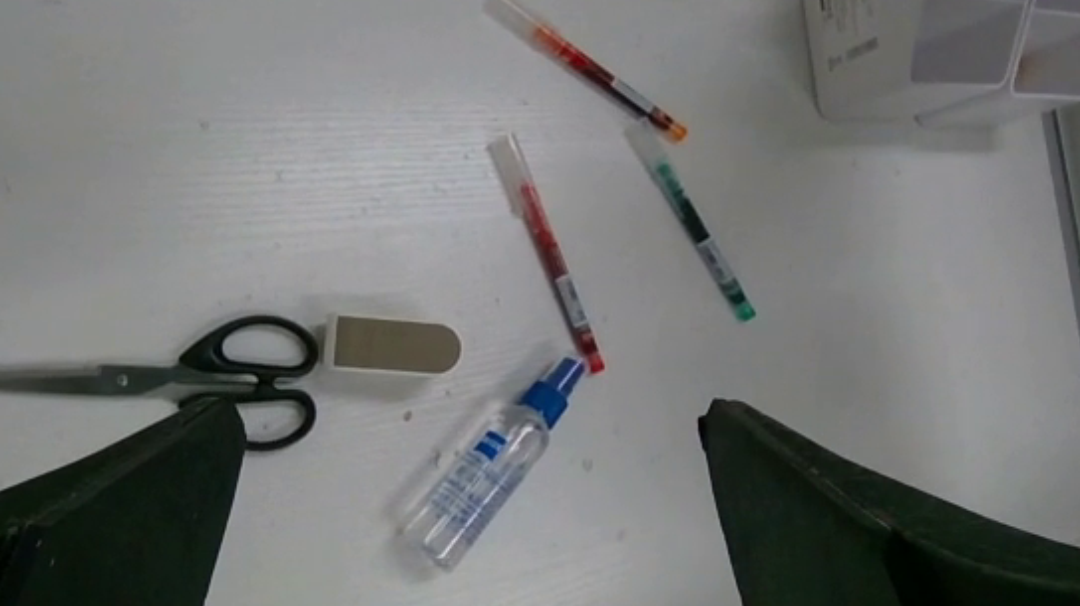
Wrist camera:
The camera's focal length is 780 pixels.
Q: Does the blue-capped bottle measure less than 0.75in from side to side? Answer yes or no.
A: No
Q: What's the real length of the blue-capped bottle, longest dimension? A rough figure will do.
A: 5in
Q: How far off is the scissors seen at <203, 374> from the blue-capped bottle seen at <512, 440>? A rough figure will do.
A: 6in
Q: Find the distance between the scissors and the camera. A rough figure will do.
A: 14in
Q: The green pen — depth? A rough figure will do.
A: 18in
